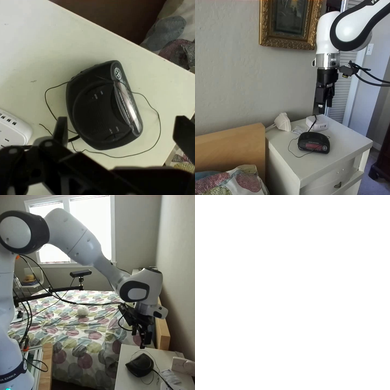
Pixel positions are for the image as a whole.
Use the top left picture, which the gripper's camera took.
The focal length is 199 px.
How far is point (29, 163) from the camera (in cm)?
11.1
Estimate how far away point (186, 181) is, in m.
0.087
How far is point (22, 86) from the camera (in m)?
0.333
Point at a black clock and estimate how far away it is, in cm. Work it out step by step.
Pixel: (99, 108)
Edge pixels: (87, 68), (116, 147)
Span in the image = √((116 - 87)² + (147 - 68)²) = 84 px
Actual span ≈ 13.5 cm
Depth = focal length × actual span / span in the image = 199 × 13.5 / 84 = 32.0 cm
